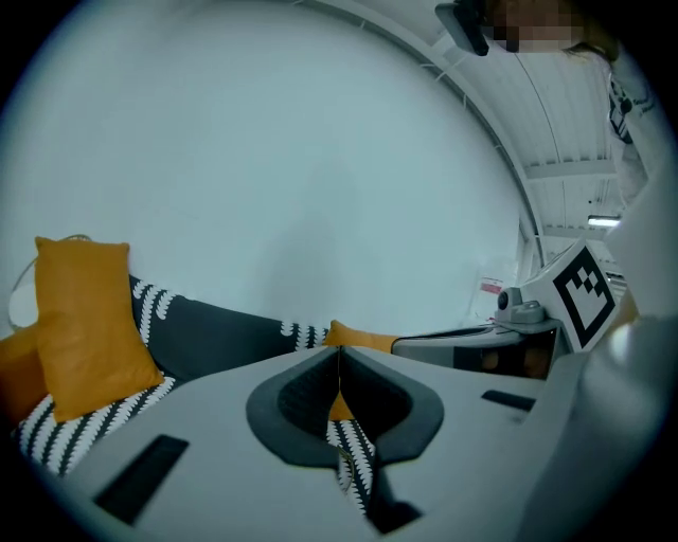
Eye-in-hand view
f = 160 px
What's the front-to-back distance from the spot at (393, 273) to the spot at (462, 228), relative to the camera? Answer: Looks like 20.8 centimeters.
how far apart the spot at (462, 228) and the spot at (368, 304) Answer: About 99.6 centimeters.
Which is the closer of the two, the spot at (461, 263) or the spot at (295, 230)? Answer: The spot at (295, 230) is nearer the lens.
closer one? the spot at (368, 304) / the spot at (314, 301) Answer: The spot at (314, 301) is closer to the camera.
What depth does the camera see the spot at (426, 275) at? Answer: Around 95.5 centimeters.
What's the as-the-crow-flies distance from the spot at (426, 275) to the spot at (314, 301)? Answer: About 72.3 centimeters.
